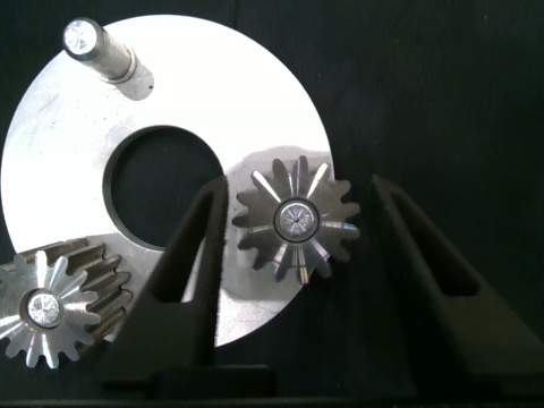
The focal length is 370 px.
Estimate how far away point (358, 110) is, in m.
0.148
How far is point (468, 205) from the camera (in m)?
0.149
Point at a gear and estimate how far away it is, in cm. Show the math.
Pixel: (60, 296)
Edge pixels: (41, 248), (77, 358)
Size in pixels = sqrt((77 - 41)**2 + (358 - 248)**2) = 116 px
Actual size ~ 3.9 cm
Distance from the camera = focal length * actual size / size in pixels = 370 * 3.9 / 116 = 12.4 cm
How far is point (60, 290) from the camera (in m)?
0.122
